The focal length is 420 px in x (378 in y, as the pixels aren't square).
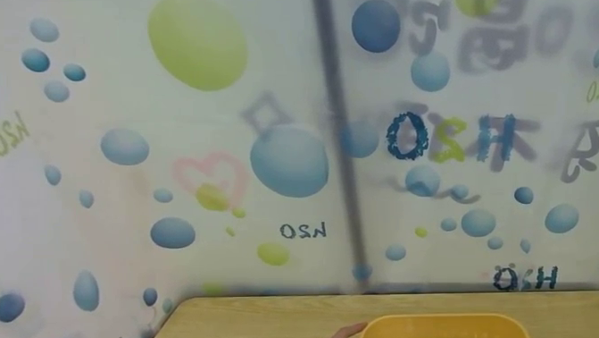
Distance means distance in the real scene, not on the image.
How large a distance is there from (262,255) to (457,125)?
0.417 m

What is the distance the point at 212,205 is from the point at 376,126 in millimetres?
305

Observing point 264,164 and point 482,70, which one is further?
point 264,164

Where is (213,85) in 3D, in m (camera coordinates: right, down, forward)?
(-0.113, -0.126, 0.661)

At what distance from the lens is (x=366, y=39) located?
22.61 inches

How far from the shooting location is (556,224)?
2.052 ft

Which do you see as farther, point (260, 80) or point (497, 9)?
point (260, 80)

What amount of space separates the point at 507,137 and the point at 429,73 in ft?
0.518

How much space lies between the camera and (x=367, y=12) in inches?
21.97

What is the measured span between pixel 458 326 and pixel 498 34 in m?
0.483

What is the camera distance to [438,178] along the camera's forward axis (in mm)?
656

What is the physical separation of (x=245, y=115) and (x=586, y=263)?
0.625 metres

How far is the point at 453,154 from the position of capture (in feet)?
2.069

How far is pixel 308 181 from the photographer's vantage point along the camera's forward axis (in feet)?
2.254

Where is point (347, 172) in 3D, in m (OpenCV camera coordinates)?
(0.075, 0.005, 0.673)

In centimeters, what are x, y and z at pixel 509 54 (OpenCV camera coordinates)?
(28.3, -17.7, 55.0)

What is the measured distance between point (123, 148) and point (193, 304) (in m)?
0.331

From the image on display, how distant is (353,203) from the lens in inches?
27.30

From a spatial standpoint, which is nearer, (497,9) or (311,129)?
(497,9)

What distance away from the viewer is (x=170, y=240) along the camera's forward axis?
779 millimetres

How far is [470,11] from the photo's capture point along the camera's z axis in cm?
54.6
